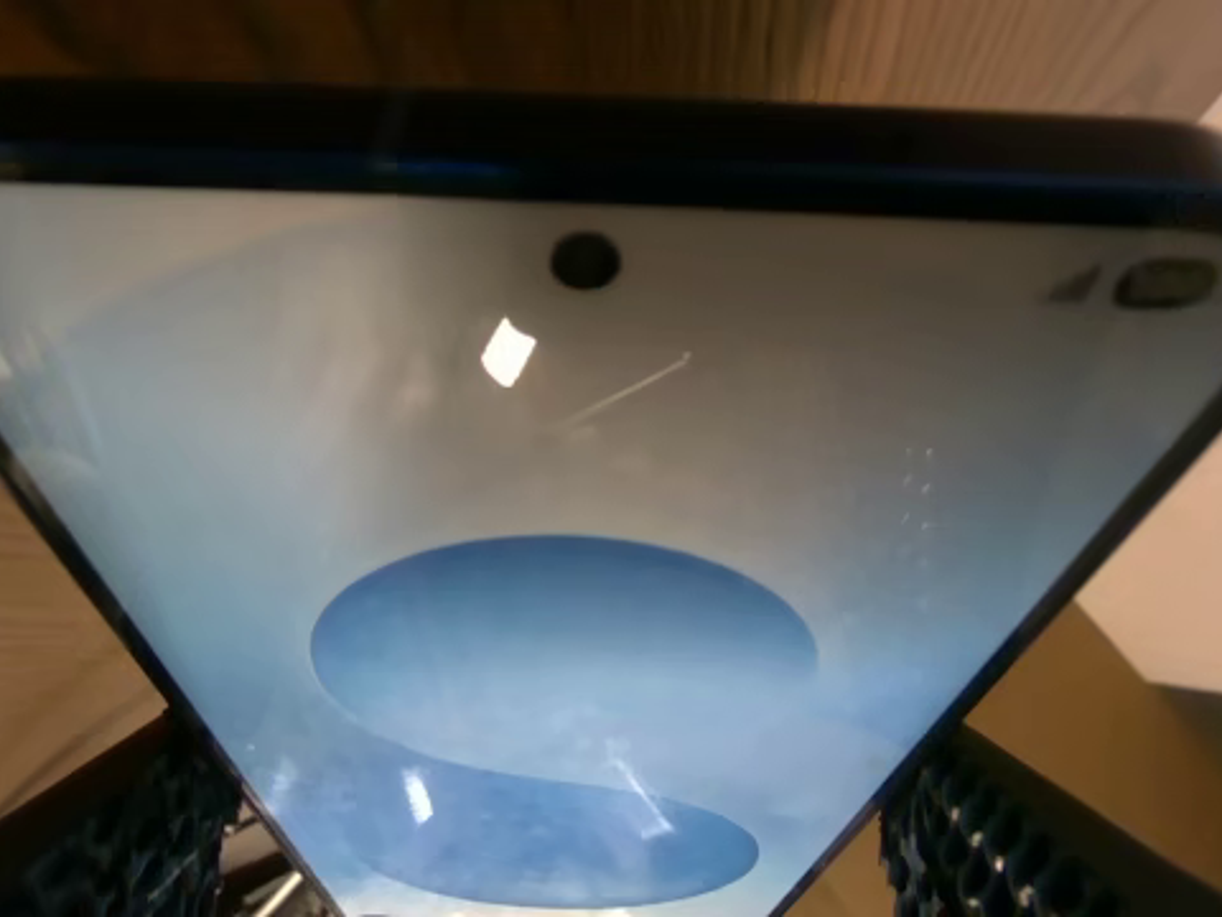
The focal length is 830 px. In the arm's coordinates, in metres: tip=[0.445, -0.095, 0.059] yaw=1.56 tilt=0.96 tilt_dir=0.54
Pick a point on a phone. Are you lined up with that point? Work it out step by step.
Phone: pixel (579, 441)
Spot straight below the gripper: (558, 752)
Gap right in the image: about 0.012 m
Gap up in the image: about 0.050 m
Image right, in the arm's axes = (cos(yaw), sin(yaw)) = (cos(1.56), sin(1.56)) = (0.011, 1.000)
Image up, in the arm's axes = (-sin(yaw), cos(yaw)) = (-1.000, 0.011)
Move = gap right * image right + gap up * image up = 0.012 * (0.011, 1.000) + 0.050 * (-1.000, 0.011) = (-0.050, 0.013) m
Target = tip + move = (0.445, -0.095) + (-0.050, 0.013) = (0.395, -0.082) m
Distance to move = sqrt((-0.050)^2 + 0.013^2) = 0.052 m
Lined up (within 0.02 m)? 0.052 >= 0.02, so no
